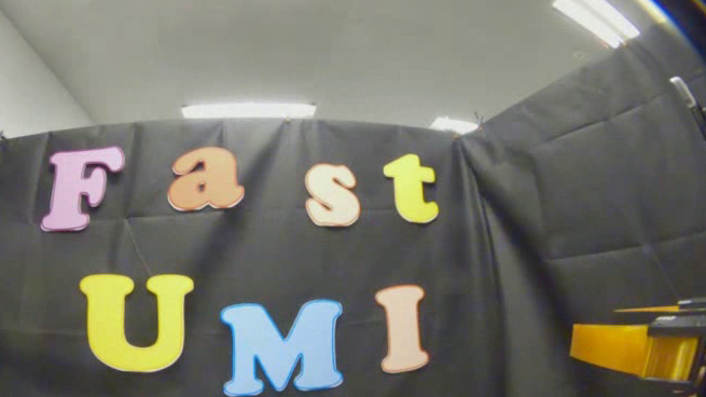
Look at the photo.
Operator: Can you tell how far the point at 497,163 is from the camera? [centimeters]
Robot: 130.6
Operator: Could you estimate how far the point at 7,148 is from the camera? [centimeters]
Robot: 84.7
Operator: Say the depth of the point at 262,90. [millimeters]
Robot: 3204
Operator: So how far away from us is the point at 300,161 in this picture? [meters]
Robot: 1.232
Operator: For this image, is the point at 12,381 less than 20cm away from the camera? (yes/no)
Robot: no
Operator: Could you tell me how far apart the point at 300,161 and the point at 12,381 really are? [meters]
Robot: 1.316
